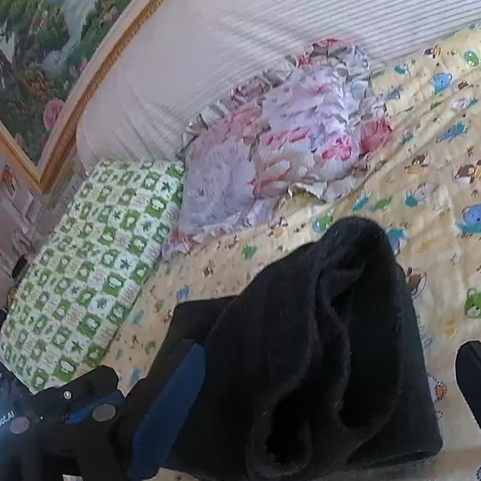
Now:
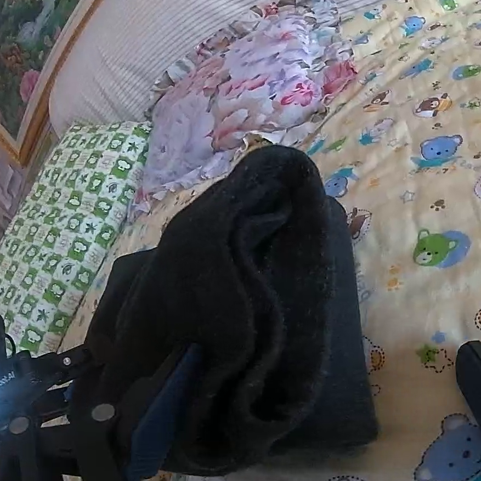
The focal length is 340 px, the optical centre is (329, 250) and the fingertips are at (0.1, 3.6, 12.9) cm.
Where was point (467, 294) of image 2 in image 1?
out of view
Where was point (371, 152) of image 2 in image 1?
[417, 215]
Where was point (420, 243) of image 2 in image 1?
[469, 299]
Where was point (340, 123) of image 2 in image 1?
[383, 181]
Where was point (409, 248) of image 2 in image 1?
[461, 304]
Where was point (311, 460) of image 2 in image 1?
[391, 474]
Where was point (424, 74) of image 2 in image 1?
[459, 139]
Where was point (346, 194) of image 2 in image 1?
[400, 254]
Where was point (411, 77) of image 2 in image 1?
[447, 141]
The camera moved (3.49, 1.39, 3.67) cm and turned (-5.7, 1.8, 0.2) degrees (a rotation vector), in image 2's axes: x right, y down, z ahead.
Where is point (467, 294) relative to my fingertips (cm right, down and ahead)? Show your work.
Same point in image 1: out of view, so can't triangulate
Estimated depth ≈ 12.7 cm
Right of the camera ≈ 5.5 cm
Down from the camera ≈ 1.7 cm
From the fingertips = (right, down, depth) − fingertips = (5.5, 1.7, 12.7) − (0.1, 3.6, 12.9) = (5.4, -1.9, -0.2) cm
Would the fingertips close on that exact spot? no
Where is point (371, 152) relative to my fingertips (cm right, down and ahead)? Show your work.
Same point in image 1: (417, 215)
Lens distortion: small
With the camera's turn undone = (417, 215) rotated by (5.7, -1.8, -0.2) degrees = (407, 180)
Parallax in x = 407 − 371 = 36 px
Pixels from centre = 407 − 329 = 78 px
Depth = (focal length × move right − pixels from centre × move ahead) ÷ parallax = (340 × 3.49 − 78 × 3.67) ÷ 36 = (1186.6 − 286.26) ÷ 36 = 900.34 ÷ 36 = 25.0 cm
Right of the camera ≈ 3.1 cm
Down from the camera ≈ -7.5 cm
From the fingertips = (right, down, depth) − fingertips = (3.1, -7.5, 25.0) − (0.1, 3.6, 12.9) = (3.0, -11.1, 12.1) cm
Would the fingertips close on that exact spot? no
